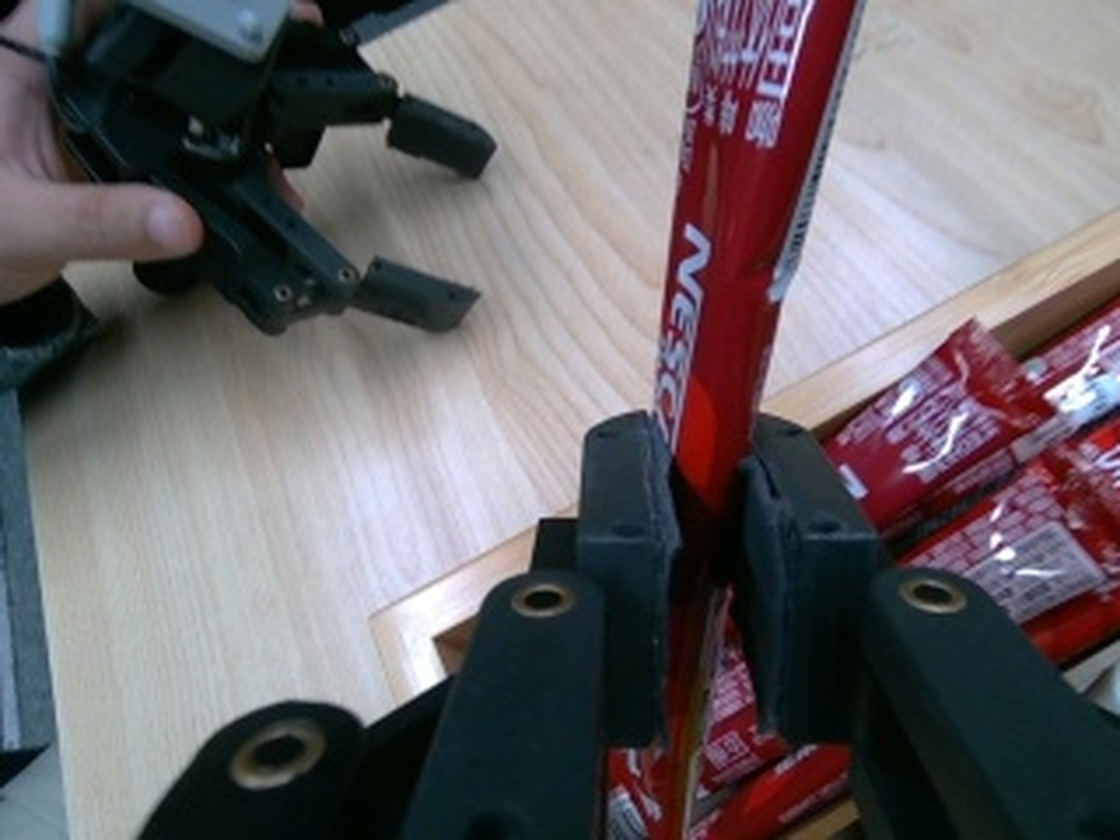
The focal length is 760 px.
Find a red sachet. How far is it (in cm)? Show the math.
Position in the image: (953, 428)
Opposite edges: (896, 382), (982, 489)
Size in pixels = √((982 − 896)² + (489 − 382)²) = 137 px
Real size ≈ 2.8 cm
Depth = focal length × real size / size in pixels = 760 × 2.8 / 137 = 15.5 cm
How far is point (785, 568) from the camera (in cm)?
7.5
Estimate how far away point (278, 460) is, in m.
0.278
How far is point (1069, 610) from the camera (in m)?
0.147
